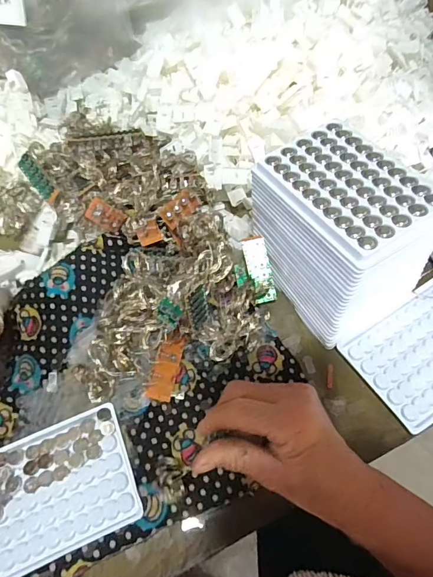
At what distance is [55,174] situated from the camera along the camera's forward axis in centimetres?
44.1

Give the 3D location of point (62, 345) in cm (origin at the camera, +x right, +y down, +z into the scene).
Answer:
(-14.2, 5.2, 37.6)

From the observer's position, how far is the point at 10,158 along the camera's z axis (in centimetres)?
48.8

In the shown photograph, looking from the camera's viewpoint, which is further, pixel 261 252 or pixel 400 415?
pixel 261 252

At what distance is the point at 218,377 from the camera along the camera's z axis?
0.364m

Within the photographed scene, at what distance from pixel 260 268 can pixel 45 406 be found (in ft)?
0.756

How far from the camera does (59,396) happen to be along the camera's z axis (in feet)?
1.195

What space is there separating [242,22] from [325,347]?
366 mm

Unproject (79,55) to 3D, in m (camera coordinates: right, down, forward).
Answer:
(-0.203, -0.346, 0.606)

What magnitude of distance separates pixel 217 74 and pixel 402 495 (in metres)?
0.431

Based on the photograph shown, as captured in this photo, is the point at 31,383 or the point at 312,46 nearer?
the point at 31,383

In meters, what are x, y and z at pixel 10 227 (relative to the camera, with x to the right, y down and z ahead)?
(-0.231, -0.069, 0.459)

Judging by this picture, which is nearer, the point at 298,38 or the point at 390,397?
the point at 390,397

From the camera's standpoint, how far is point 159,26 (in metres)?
0.499

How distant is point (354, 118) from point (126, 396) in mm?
351

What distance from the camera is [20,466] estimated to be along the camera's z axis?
32.7cm

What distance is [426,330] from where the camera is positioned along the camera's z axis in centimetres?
37.0

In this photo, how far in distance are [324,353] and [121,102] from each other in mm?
430

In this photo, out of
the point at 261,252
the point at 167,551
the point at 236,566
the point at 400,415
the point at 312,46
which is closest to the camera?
the point at 167,551

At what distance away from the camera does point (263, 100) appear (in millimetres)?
443

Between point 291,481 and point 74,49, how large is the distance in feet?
2.104

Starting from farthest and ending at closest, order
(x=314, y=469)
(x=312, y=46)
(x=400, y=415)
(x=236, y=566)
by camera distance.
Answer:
(x=236, y=566) → (x=312, y=46) → (x=400, y=415) → (x=314, y=469)

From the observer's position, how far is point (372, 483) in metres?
0.284
